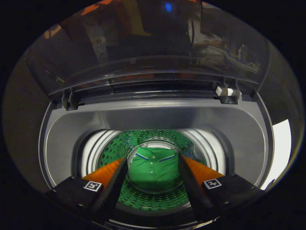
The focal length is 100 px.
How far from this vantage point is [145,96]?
119mm

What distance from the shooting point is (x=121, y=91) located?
0.421 feet

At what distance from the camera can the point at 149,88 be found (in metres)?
0.125

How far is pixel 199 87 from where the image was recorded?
12.2 centimetres

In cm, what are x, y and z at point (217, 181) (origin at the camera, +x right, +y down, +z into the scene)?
(5.8, 6.7, 6.1)

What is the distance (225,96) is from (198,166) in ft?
0.346

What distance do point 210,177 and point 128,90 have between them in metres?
0.151

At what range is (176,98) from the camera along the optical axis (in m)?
0.115

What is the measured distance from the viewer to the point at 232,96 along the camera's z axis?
10.2cm

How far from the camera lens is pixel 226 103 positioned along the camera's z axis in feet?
0.349

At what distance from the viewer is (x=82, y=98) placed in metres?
0.130

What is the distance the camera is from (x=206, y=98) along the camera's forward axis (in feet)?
0.377

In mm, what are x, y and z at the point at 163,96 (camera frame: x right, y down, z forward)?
(12, -24, 118)

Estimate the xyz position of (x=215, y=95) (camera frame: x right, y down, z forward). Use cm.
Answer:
(8.0, -3.0, 11.5)
